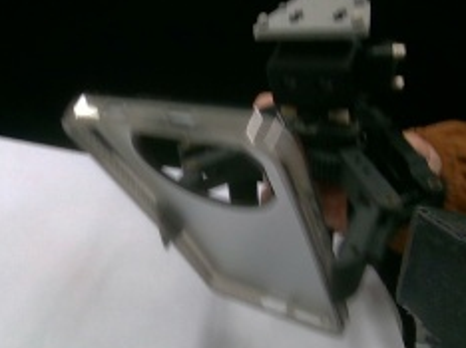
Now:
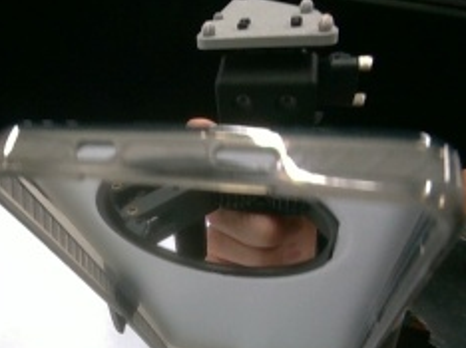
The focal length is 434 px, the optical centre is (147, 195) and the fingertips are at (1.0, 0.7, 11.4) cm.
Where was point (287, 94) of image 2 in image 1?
[325, 78]
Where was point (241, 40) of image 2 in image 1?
[289, 33]
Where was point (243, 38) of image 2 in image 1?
[291, 32]
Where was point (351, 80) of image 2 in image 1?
[388, 66]
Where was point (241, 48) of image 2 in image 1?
[289, 40]
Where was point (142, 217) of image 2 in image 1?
[200, 170]
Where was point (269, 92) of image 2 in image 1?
[311, 76]
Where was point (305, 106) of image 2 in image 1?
[341, 88]
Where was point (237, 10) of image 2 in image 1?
[300, 2]
